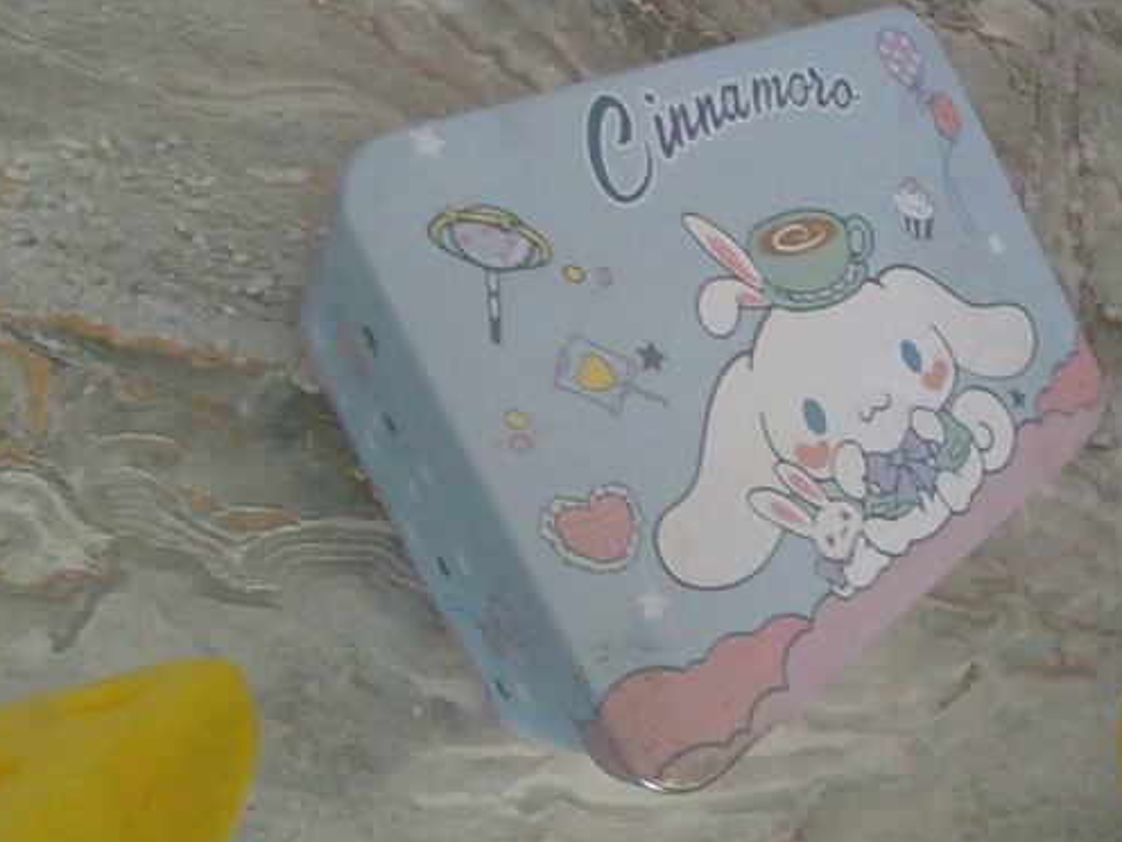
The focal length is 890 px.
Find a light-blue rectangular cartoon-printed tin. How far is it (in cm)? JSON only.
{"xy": [695, 347], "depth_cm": 17.8}
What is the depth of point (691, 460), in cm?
17.1
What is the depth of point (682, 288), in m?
0.18
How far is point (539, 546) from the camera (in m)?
0.15
